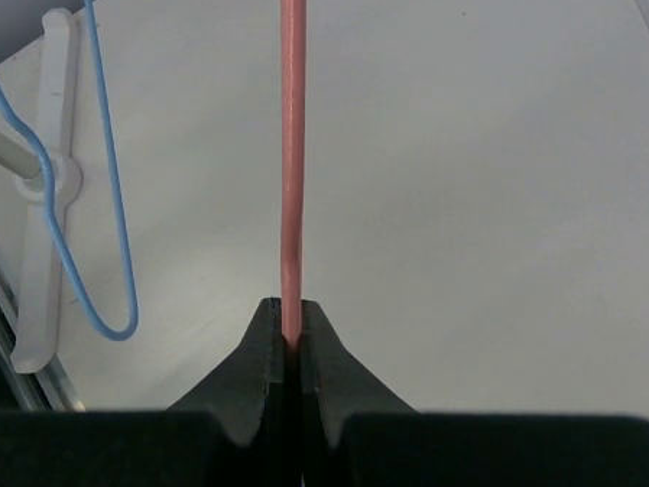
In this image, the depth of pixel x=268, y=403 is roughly 8 centimetres.
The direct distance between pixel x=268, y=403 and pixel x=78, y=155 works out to 55 centimetres.
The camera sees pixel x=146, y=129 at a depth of 57 centimetres.
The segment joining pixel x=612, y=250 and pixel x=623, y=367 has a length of 10 centimetres.
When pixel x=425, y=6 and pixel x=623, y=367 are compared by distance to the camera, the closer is pixel x=623, y=367.
